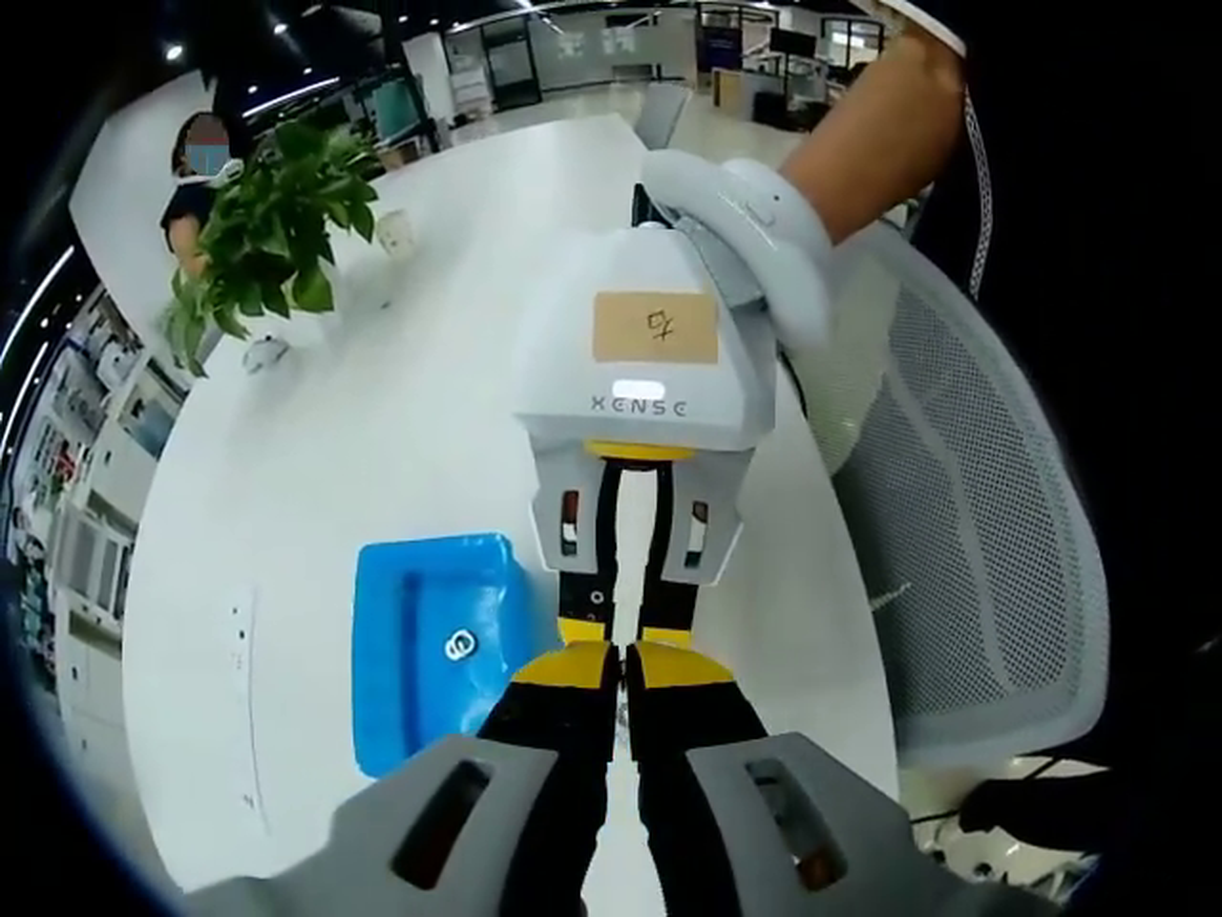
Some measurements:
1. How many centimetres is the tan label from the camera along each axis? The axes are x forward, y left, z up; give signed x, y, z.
[8.0, -0.4, 2.8]
